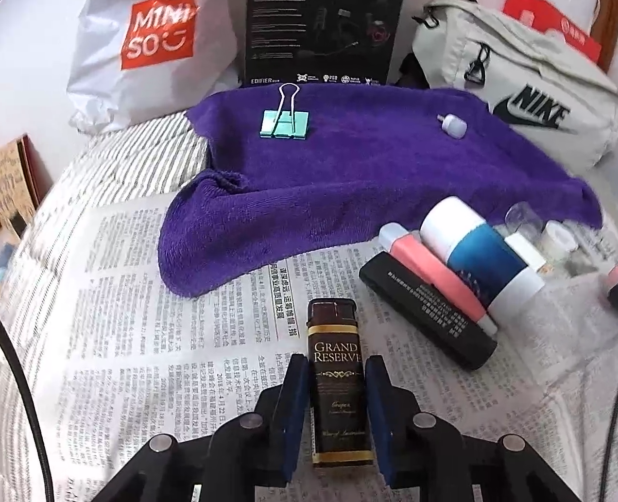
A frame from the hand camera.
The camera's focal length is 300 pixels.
Question: From the camera, how far is the brown Grand Reserve lighter at <339, 379>?
a: 107 mm b: 59 mm
Answer: a: 107 mm

Question: How far away from the viewer does the newspaper at <146, 340> sit?
a: 128 mm b: 279 mm c: 607 mm d: 59 mm
Answer: a: 128 mm

Question: Quick one: depth of the green binder clip at <285, 122>?
a: 257 mm b: 120 mm
Answer: a: 257 mm

Question: I need to know: is pixel <507, 359> nearer the camera than pixel <521, 424> is?
a: No b: Yes
Answer: a: No

Question: Report the point-to-point distance between the purple towel at <365, 184> and the brown Grand Reserve lighter at <339, 379>.
a: 21 mm b: 45 mm c: 99 mm
Answer: c: 99 mm

Question: Distance from the newspaper at <146, 340> to the green binder clip at <285, 122>?
a: 446 mm b: 213 mm c: 49 mm d: 102 mm
Answer: b: 213 mm

Question: Compute the depth of the purple towel at <365, 184> in camera coordinates.
a: 154 mm b: 301 mm c: 589 mm
Answer: a: 154 mm

